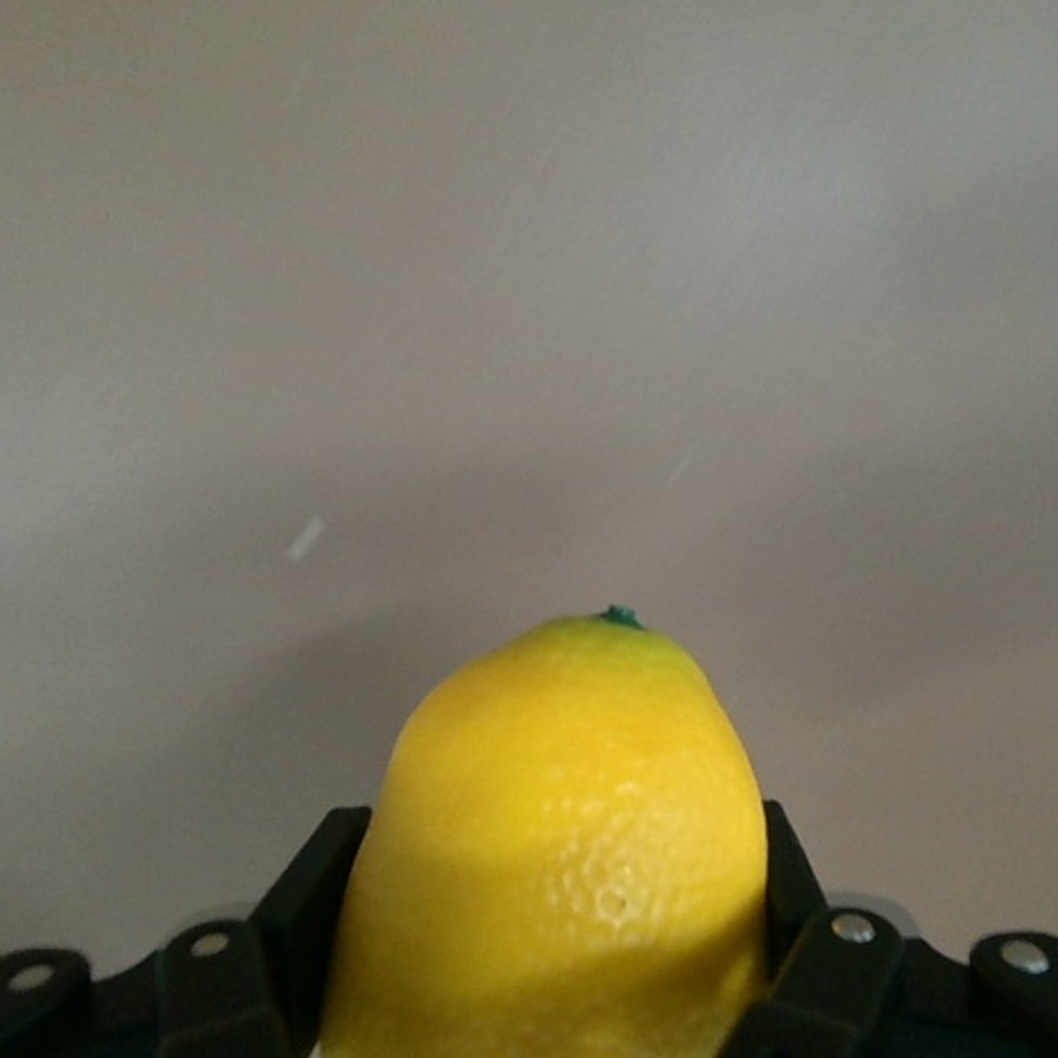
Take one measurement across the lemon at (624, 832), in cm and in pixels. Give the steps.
True span ≈ 5.7 cm
Edge pixels: (368, 832), (764, 832)
Span in pixels = 764 - 368 = 396 px
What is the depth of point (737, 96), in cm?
25.5
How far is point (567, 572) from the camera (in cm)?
27.4
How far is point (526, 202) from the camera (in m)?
0.255
